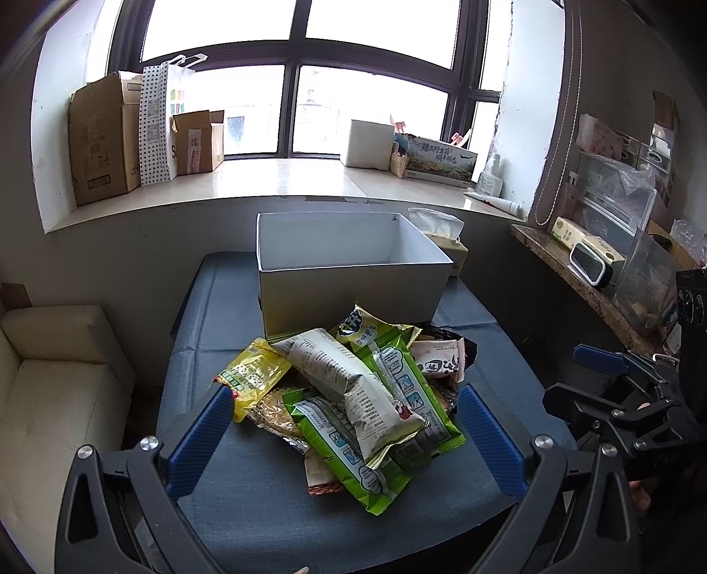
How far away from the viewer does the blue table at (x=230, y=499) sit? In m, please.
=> 0.208 m
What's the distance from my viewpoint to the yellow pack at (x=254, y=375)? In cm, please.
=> 31.4 cm
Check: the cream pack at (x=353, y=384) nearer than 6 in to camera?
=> nope
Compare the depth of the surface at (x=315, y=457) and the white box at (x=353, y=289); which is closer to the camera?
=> the surface at (x=315, y=457)
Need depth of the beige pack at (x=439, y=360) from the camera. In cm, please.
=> 32.0 cm
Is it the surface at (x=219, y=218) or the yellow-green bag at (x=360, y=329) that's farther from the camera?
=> the surface at (x=219, y=218)
